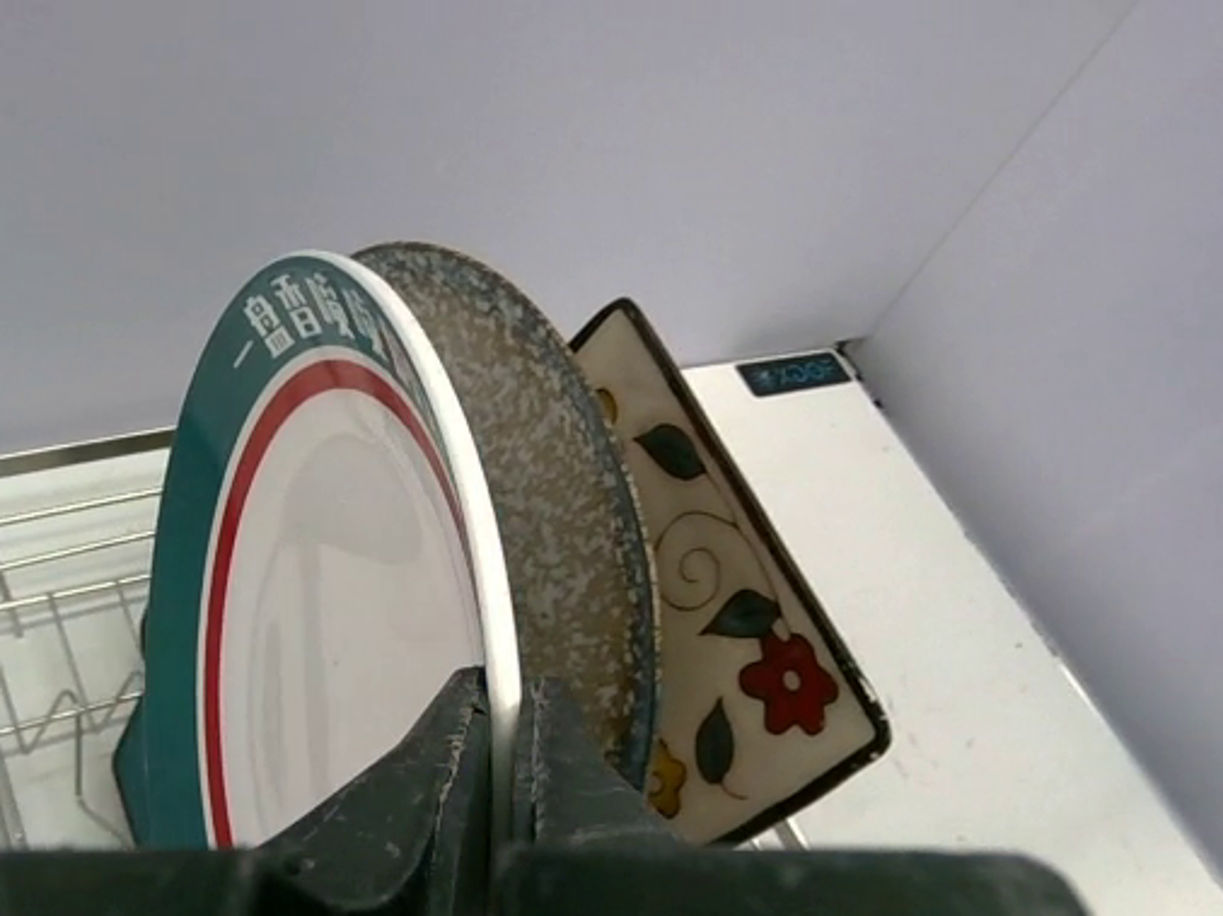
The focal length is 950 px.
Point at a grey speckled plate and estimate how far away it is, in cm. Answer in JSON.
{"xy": [569, 513], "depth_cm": 30.3}
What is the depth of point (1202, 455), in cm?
62.3
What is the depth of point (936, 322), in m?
0.76
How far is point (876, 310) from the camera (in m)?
0.79
